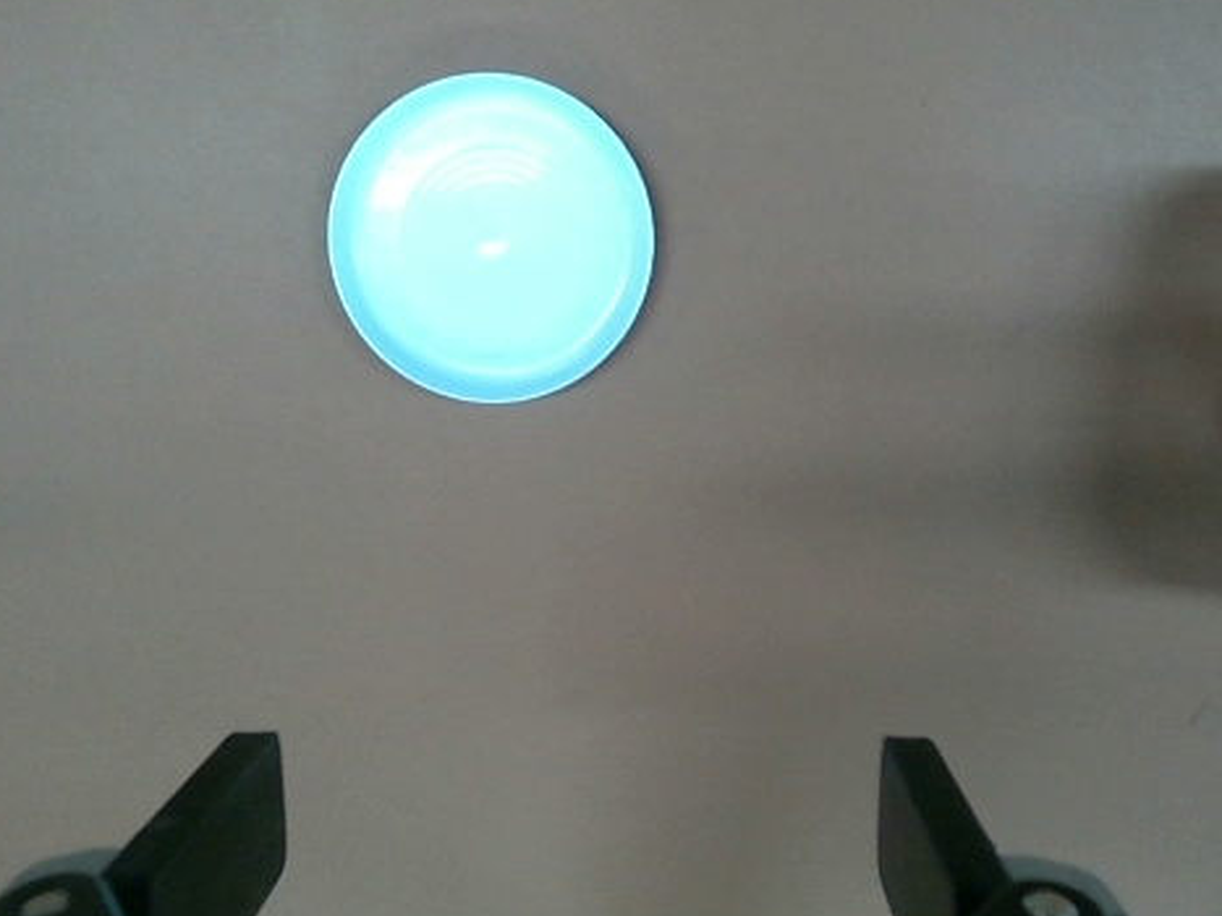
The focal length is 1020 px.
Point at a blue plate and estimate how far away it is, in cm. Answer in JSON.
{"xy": [493, 215], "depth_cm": 58.7}
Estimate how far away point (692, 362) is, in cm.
60.5
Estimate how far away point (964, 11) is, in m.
0.568
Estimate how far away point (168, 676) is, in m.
0.645
